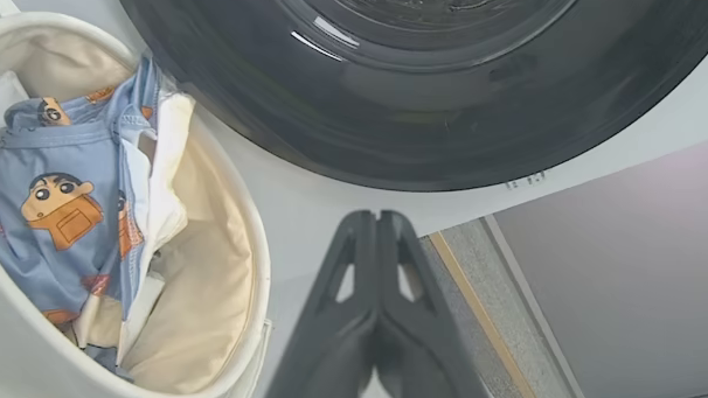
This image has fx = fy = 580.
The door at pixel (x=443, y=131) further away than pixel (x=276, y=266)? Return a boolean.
False
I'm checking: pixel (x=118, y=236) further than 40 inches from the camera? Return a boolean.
False
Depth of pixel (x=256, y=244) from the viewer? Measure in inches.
Close to 21.8 inches.
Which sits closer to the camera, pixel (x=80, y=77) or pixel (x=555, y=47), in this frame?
Pixel (x=555, y=47) is closer.
